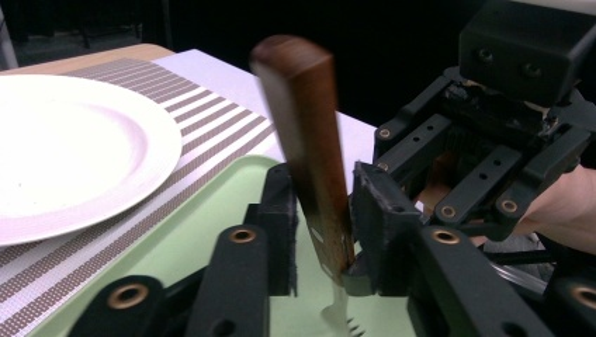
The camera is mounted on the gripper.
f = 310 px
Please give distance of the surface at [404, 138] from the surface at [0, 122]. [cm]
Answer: 33.4
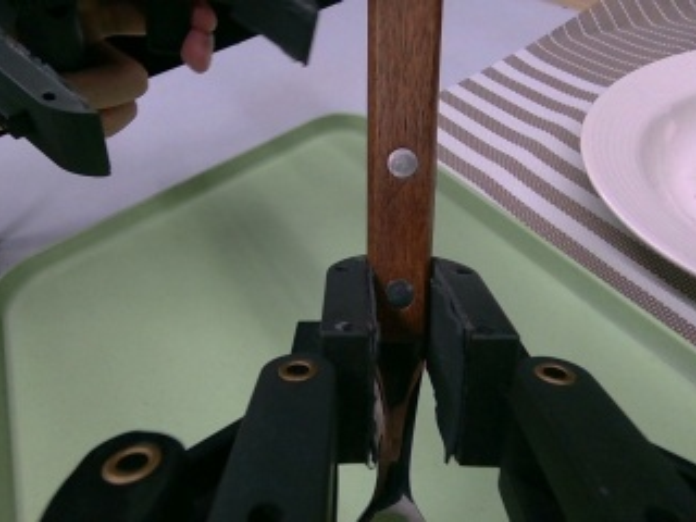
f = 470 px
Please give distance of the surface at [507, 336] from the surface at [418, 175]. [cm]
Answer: 3.2
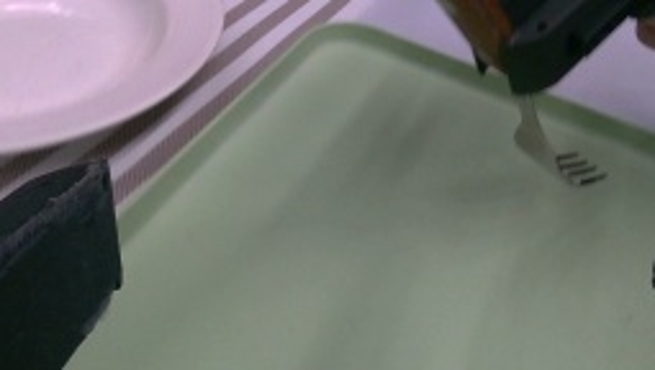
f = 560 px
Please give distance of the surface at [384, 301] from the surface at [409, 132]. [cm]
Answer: 10.5
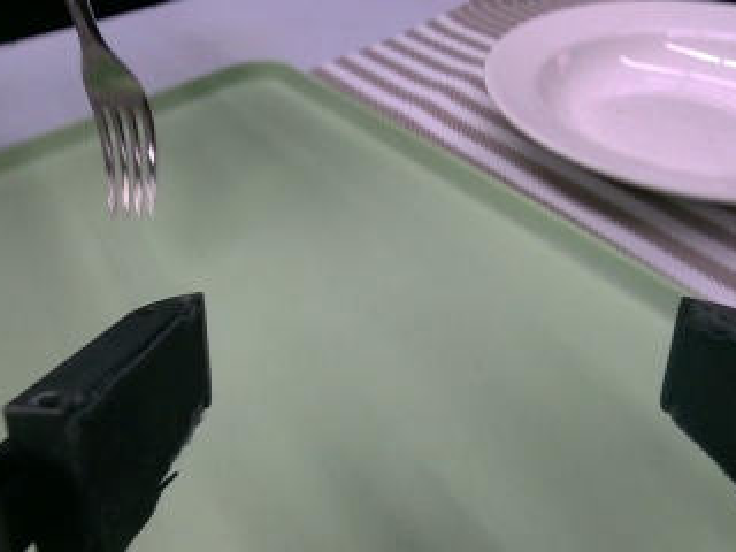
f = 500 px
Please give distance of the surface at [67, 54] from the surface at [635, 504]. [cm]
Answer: 50.8
